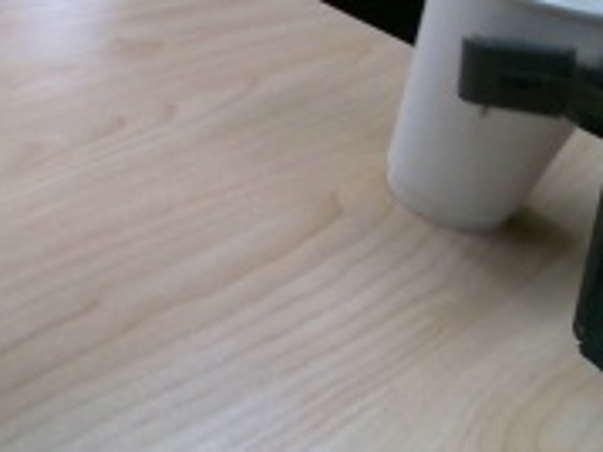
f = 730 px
[INFO] greater camera distance (pixel x=153, y=274, the cup located at x=469, y=156): cup located at x=469, y=156
[INFO] lens-to-pixel x=220, y=355 distance (centimeters): 24.6
[INFO] pixel x=510, y=207 depth (from camera) (centimeters): 34.9
[INFO] estimated depth of pixel x=426, y=325 (centimeters): 28.8
[INFO] pixel x=153, y=274 → pixel x=220, y=355 length (centimeters): 4.3
[INFO] distance camera to pixel x=486, y=28 (centimeters): 28.7
[INFO] viewer distance to pixel x=210, y=214 (centimeters): 30.8
[INFO] camera-to-pixel x=527, y=55 distance (centimeters): 27.6
